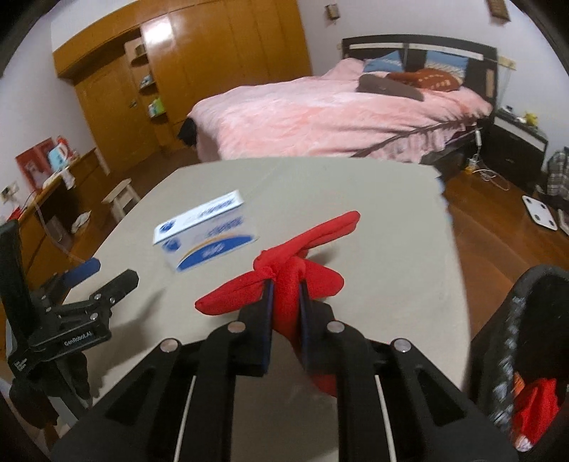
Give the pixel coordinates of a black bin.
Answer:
(526, 338)

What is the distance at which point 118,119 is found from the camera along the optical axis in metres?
2.254

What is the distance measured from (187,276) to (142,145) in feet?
11.645

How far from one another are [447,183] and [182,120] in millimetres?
2997

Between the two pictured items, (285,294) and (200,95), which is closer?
(285,294)

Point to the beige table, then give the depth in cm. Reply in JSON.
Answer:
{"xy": [373, 185], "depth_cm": 28.4}

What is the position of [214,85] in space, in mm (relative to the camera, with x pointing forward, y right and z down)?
(2333, -946, -1983)

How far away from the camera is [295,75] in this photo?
8.913 ft

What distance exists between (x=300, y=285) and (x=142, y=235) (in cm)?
31.5

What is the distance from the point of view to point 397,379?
51 millimetres

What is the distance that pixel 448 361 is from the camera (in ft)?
0.356

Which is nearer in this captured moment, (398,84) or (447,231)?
(447,231)

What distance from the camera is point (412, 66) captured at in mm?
1326

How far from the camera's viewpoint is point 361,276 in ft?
0.610

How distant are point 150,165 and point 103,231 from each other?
1.615 meters

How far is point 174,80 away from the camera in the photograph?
6.639 feet

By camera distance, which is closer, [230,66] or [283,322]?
[283,322]

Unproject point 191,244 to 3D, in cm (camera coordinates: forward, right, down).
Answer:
(21.1, -9.6, 1.1)

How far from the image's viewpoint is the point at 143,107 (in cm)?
225.0

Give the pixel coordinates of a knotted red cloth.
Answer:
(320, 227)
